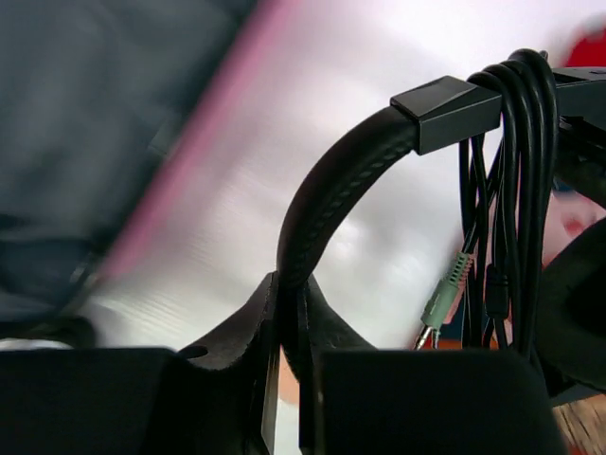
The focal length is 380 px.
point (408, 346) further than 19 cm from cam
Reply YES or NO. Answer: YES
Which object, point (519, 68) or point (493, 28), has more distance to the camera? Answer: Point (493, 28)
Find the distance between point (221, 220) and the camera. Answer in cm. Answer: 33.6 cm
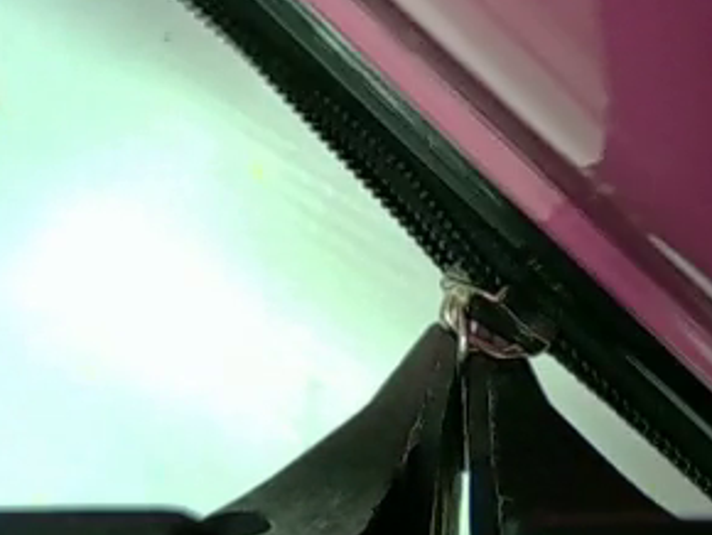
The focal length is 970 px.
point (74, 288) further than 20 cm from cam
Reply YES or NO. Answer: YES
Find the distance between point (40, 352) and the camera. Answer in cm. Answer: 27.6 cm
